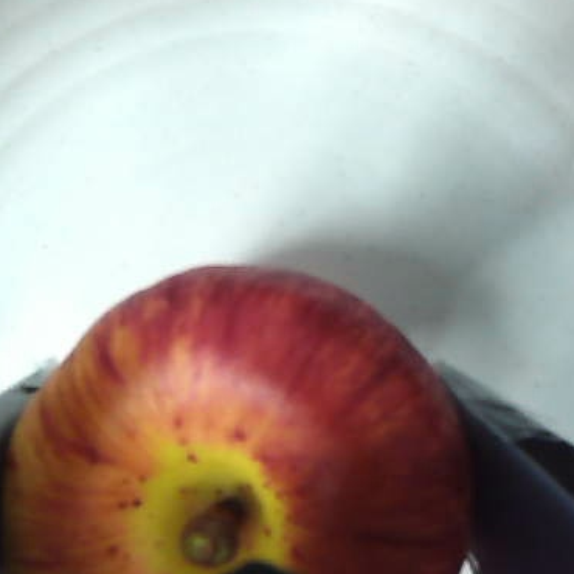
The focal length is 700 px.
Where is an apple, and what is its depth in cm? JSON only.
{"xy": [242, 414], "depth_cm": 8.5}
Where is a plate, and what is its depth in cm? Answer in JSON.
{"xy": [346, 92], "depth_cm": 14.5}
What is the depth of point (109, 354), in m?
0.09
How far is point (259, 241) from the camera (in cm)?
15.6
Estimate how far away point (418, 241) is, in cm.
15.2
